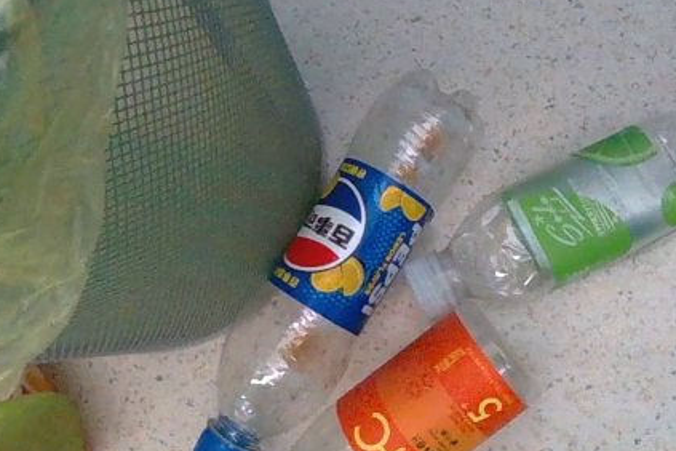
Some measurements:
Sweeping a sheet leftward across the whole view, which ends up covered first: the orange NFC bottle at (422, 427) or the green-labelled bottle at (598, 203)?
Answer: The green-labelled bottle
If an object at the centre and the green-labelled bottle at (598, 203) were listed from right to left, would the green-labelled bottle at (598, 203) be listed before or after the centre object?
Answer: Before
